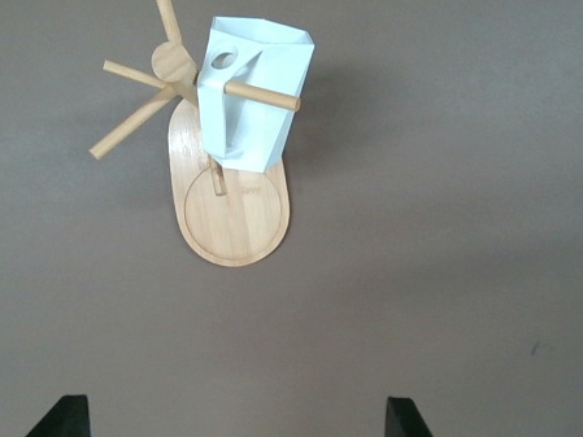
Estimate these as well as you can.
Measured from the camera, the rack seen at <234, 217> is 60.9 centimeters away.
Between the surface at <134, 415> and the cup seen at <255, 116>, the one that comes first in depth is the cup seen at <255, 116>.
As the crow flies, the cup seen at <255, 116> to the rack seen at <234, 217> is 24.8 centimeters.
The depth of the surface at <340, 33> is 60.3 centimeters.
